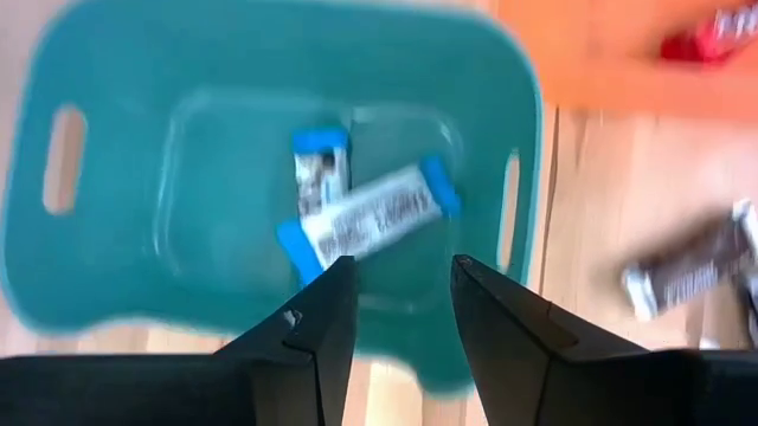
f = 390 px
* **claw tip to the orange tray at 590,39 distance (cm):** 19.2
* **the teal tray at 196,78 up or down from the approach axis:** up
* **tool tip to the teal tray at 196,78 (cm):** 17.7
